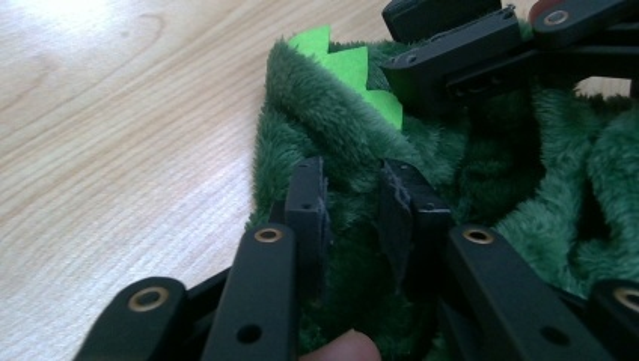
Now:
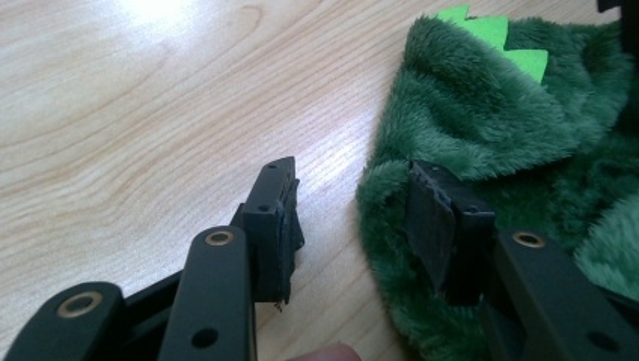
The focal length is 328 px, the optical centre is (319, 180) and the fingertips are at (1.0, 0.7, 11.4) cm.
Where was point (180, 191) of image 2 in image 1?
[66, 232]
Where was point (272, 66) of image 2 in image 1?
[176, 83]
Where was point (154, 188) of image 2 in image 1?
[32, 232]
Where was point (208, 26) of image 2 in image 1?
[98, 37]
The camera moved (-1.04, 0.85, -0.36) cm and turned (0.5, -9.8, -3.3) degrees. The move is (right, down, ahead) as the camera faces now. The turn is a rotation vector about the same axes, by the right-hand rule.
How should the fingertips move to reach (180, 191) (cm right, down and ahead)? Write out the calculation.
Same point in image 1: (66, 232)
Lens distortion: small
Corrected for the turn = (66, 232) rotated by (-0.5, 9.8, 3.3) degrees = (143, 218)
Disparity in x = 143 - 180 = -37 px
Pixels from centre = 143 - 319 = -176 px
Depth = (focal length * move right - pixels from centre * move ahead) / disparity = (328 * (-1.04) - (-176) * (-0.36)) / (-37) = (-341.12 - 63.36) / (-37) = -404.48 / (-37) = 10.9 cm
Right of the camera = (x - centre x) * depth / focal length = (180 - 319) * 10.9 / 328 = -4.6 cm
Down from the camera = (y - centre y) * depth / focal length = (191 - 180) * 10.9 / 328 = 0.4 cm
From the fingertips = (right, down, depth) - fingertips = (-4.6, 0.4, 10.9) - (1.0, 0.7, 11.4) = (-5.6, -0.3, -0.5) cm
Would the fingertips close on that exact spot? no
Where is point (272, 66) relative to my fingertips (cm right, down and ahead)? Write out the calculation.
Same point in image 1: (176, 83)
Lens distortion: small
Corrected for the turn = (176, 83) rotated by (-0.5, 9.8, 3.3) degrees = (244, 85)
Disparity in x = 244 - 272 = -28 px
Pixels from centre = 244 - 319 = -75 px
Depth = (focal length * move right - pixels from centre * move ahead) / disparity = (328 * (-1.04) - (-75) * (-0.36)) / (-28) = (-341.12 - 27) / (-28) = -368.12 / (-28) = 13.1 cm
Right of the camera = (x - centre x) * depth / focal length = (272 - 319) * 13.1 / 328 = -1.9 cm
Down from the camera = (y - centre y) * depth / focal length = (66 - 180) * 13.1 / 328 = -4.6 cm
From the fingertips = (right, down, depth) - fingertips = (-1.9, -4.6, 13.1) - (1.0, 0.7, 11.4) = (-2.9, -5.3, 1.7) cm
Would the fingertips close on that exact spot? no
